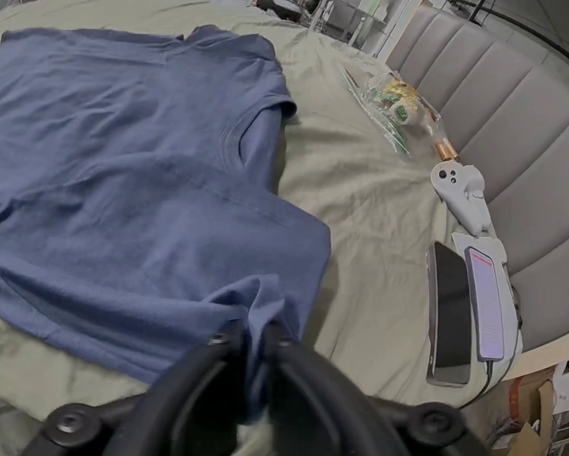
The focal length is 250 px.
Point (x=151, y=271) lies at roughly 13 cm from the camera.
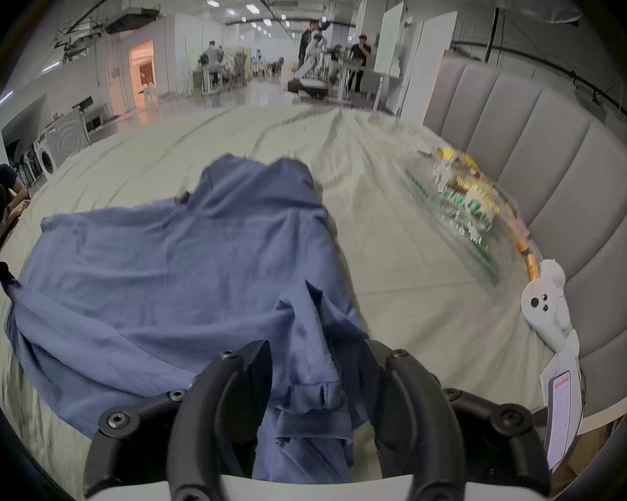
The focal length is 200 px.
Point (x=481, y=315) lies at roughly 17 cm from the camera.
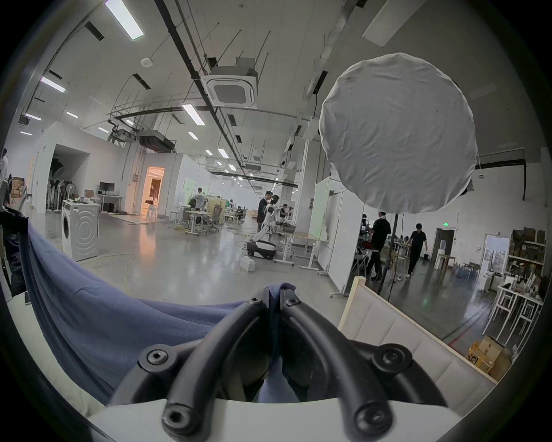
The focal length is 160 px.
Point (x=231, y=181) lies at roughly 747 cm from the camera.
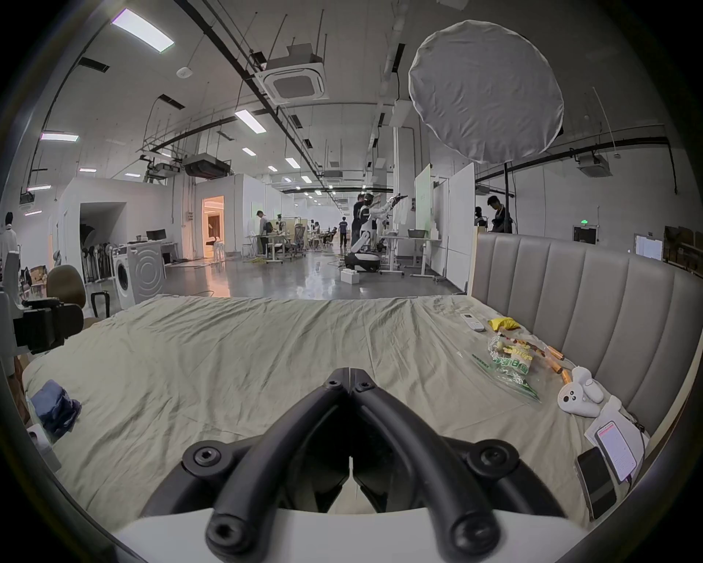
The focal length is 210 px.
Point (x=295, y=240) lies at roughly 616 cm from the camera.
